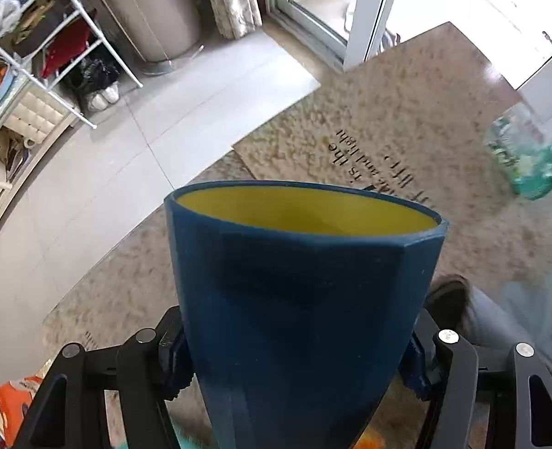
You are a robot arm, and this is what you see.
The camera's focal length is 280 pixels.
Query: Work out how far the blue cup at pixel 298,324 is from pixel 256,93.
Result: 1139 mm
Query: Is it more than 29 mm from the camera to the blue cup at pixel 298,324? (Y/N)
Result: Y
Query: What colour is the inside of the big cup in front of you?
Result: The inside of the cup is yellow.
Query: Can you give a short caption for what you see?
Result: A cup is held between black gripper fingers above a speckled countertop, with a tiled floor and a shelf rack beyond.
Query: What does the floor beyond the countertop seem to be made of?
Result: It seems to be made of pale, glossy tiles.
Query: Give me the range from the camera to pixel 337,57.
Result: 1038 mm
